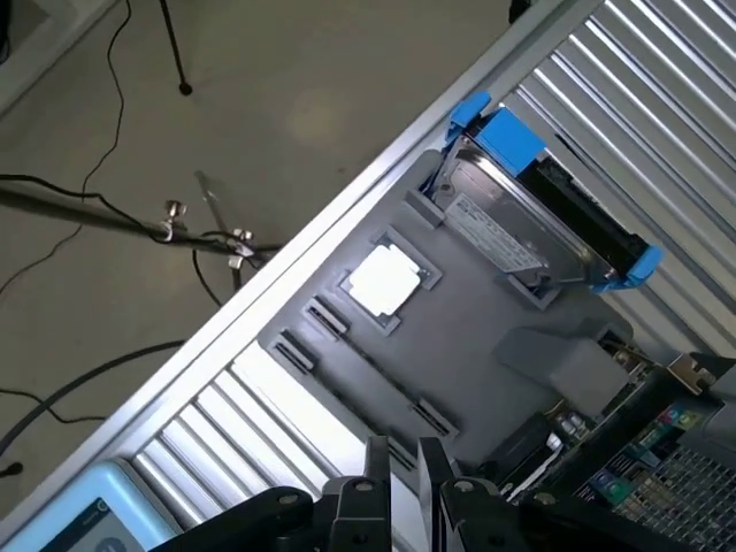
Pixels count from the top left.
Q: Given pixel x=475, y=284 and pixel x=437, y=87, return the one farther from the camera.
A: pixel x=437, y=87
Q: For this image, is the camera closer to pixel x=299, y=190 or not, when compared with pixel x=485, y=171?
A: no
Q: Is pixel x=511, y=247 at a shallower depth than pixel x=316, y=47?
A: yes
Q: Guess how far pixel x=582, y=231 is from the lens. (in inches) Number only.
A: 8.0
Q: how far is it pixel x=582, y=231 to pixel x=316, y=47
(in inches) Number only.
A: 49.0
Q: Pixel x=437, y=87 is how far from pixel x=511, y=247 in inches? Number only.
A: 42.7
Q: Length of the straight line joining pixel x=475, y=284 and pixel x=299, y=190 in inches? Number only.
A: 37.3
